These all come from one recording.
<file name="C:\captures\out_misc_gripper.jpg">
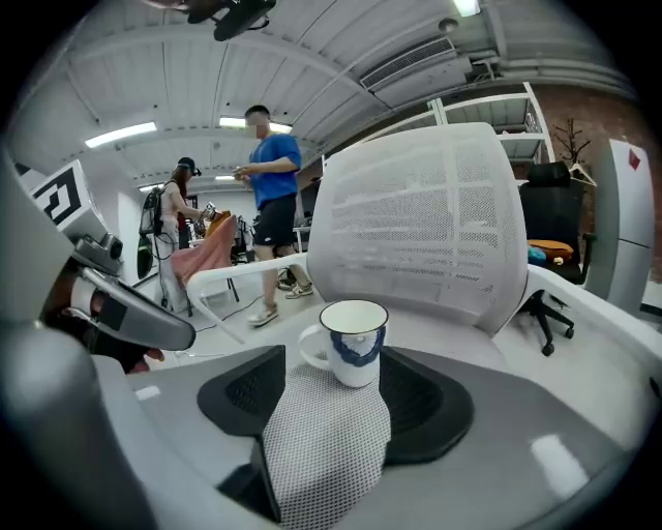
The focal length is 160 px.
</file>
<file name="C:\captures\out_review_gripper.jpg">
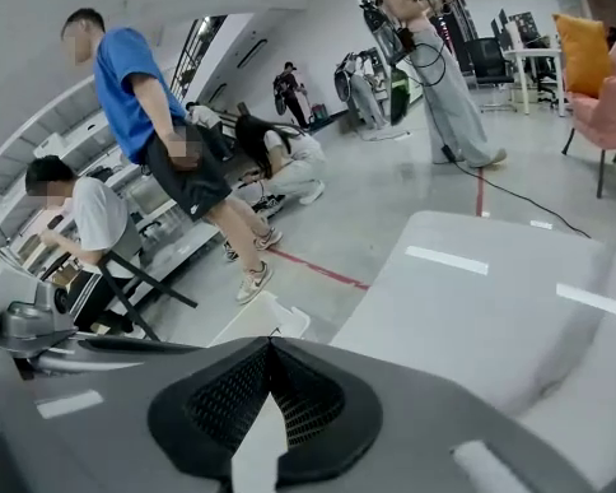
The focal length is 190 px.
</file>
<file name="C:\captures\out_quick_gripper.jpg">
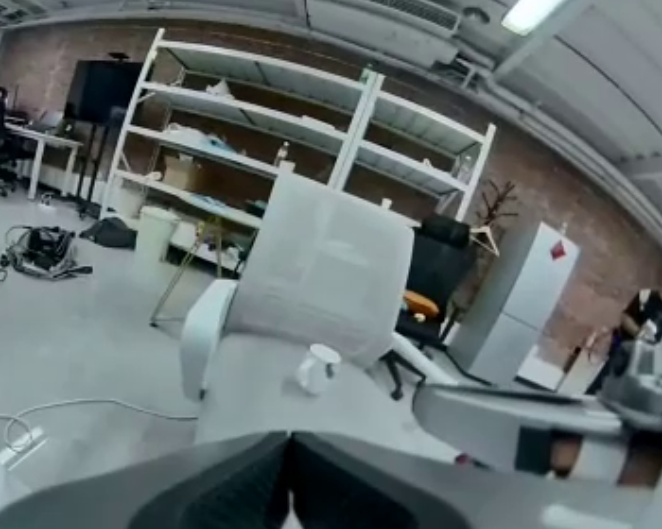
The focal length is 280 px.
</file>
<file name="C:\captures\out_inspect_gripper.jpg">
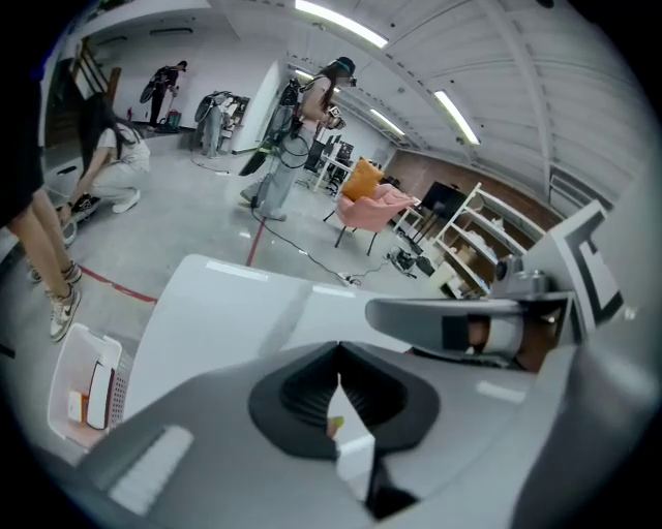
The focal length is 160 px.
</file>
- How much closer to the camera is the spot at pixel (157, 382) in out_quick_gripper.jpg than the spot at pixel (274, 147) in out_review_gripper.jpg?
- 0.43 m
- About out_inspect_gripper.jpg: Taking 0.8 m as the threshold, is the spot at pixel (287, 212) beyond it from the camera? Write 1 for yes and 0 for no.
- 1
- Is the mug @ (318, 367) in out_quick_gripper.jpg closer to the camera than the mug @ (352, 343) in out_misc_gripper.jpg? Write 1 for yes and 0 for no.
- 0
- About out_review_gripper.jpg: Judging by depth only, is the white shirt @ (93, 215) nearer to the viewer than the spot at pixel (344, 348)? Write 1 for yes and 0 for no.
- 0
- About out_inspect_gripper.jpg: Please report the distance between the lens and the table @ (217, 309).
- about 0.28 m
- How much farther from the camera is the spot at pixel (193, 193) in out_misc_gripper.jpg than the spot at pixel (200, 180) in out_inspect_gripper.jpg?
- 2.70 m
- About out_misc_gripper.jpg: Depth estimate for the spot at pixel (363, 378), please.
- about 0.16 m
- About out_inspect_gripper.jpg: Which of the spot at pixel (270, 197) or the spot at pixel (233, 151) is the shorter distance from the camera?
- the spot at pixel (270, 197)
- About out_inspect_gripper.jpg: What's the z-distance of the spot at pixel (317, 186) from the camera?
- about 2.92 m
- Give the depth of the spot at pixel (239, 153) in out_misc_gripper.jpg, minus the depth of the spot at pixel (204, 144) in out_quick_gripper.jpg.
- 1.09 m
